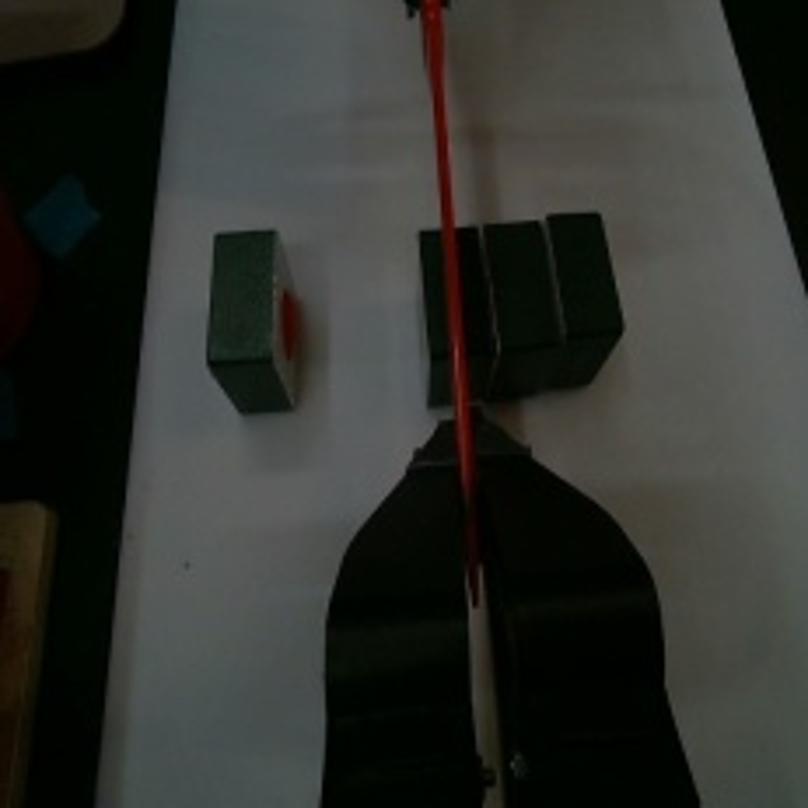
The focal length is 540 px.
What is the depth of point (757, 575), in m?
0.182
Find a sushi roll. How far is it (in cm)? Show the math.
Location: (529, 299)
Opposite edges: (494, 312), (554, 309)
Span in the image = √((554 - 494)² + (312 - 309)²) = 60 px
Physical span ≈ 1.8 cm
Distance = focal length · physical span / span in the image = 540 · 1.8 / 60 = 16.2 cm
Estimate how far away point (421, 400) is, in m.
0.193
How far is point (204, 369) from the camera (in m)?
0.194
